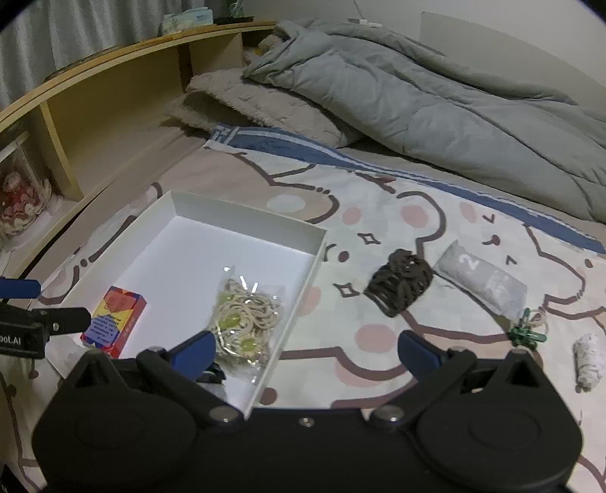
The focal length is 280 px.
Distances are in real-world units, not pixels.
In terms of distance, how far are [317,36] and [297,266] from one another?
1.904 feet

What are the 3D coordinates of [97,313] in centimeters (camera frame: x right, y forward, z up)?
(-27.0, 28.2, -6.4)

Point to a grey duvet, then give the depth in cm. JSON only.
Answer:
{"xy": [417, 95], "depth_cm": 57.7}

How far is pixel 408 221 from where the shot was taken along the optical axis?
0.43 meters

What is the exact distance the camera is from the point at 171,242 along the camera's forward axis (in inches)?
15.85

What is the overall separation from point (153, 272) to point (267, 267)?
0.17m

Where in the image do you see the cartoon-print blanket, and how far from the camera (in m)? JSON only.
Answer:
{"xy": [379, 212], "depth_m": 0.451}

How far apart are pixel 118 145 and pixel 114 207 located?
1.117 feet

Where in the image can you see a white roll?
(589, 360)

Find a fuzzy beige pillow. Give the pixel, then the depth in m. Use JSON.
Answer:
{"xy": [265, 102], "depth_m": 0.561}

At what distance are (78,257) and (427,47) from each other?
3.899 feet

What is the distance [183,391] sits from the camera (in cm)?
6.2

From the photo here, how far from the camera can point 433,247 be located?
39.8cm

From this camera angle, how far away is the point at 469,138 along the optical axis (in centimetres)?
53.0

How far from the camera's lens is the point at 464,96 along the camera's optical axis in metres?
0.57

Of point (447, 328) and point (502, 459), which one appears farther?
point (447, 328)

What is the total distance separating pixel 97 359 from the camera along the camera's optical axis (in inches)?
2.64

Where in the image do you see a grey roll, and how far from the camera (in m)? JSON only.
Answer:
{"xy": [481, 284], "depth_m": 0.325}

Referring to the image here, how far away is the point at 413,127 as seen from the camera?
56.2cm

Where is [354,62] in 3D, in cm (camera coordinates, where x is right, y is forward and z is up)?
(11.6, 58.8, 51.8)

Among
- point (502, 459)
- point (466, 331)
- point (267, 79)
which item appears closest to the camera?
point (502, 459)
